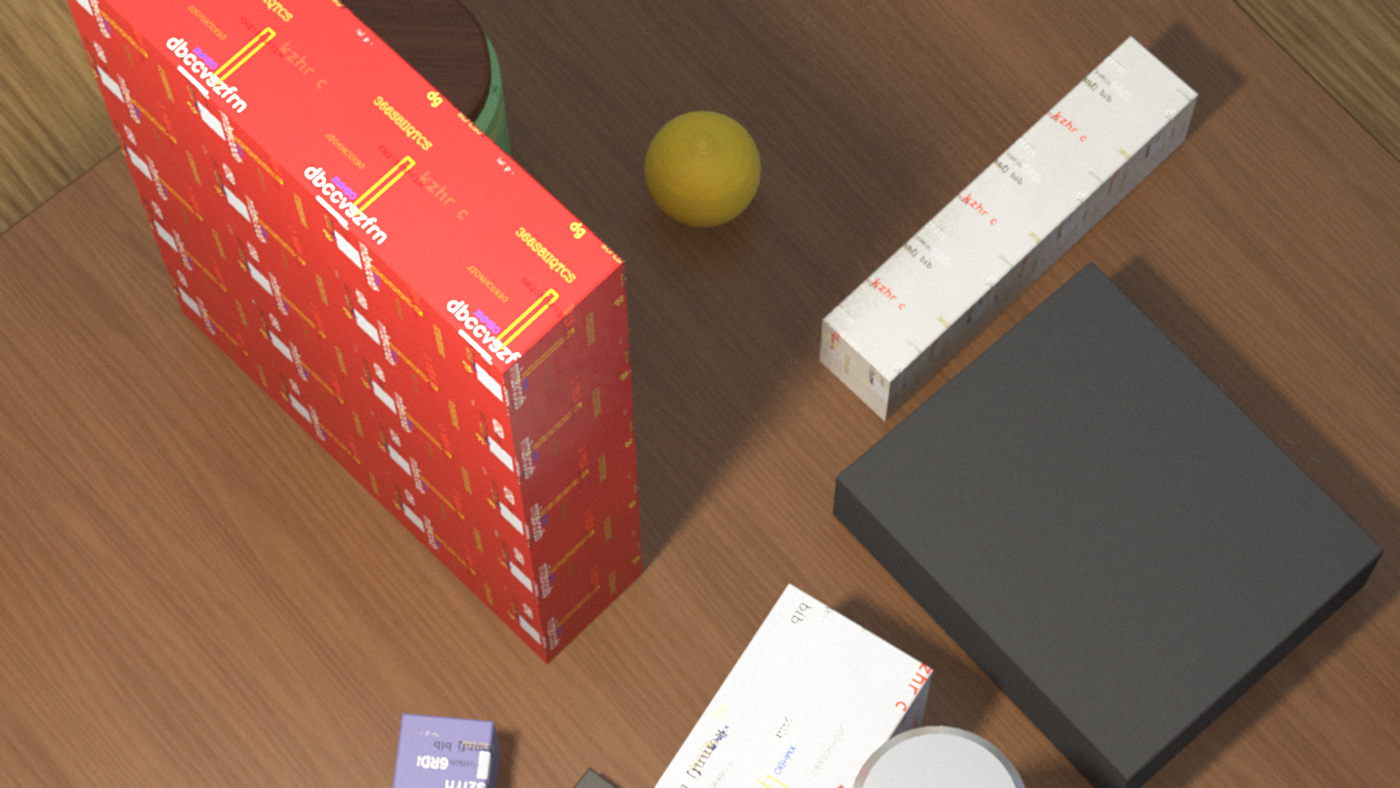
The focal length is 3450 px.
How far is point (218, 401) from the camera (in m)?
1.435
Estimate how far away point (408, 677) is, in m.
1.391
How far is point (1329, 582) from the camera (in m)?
1.356
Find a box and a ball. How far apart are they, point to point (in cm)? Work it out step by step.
Box: pixel (389, 288), depth ~ 113.1 cm
Ball: pixel (702, 169), depth ~ 142.2 cm
Gap across the image ~ 11.8 cm
Depth gap = 142.2 - 113.1 = 29.1 cm
Straight-line distance = sqrt(gap across the image**2 + depth gap**2) = sqrt(11.8**2 + 29.1**2) = 31.4 cm
